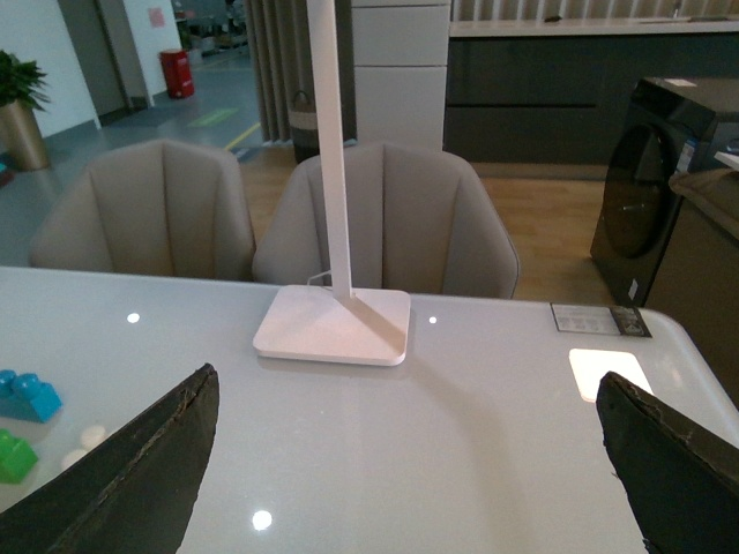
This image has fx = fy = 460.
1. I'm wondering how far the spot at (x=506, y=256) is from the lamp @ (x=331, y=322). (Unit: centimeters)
Estimated: 37.0 centimeters.
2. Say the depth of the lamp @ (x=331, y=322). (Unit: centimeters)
71.2 centimeters or so.
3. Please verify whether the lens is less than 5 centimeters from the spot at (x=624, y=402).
no
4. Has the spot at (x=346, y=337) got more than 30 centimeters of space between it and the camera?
yes
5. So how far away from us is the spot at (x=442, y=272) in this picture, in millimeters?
Roughly 932 millimeters from the viewpoint.
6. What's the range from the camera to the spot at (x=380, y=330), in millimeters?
Depth: 693 millimeters.
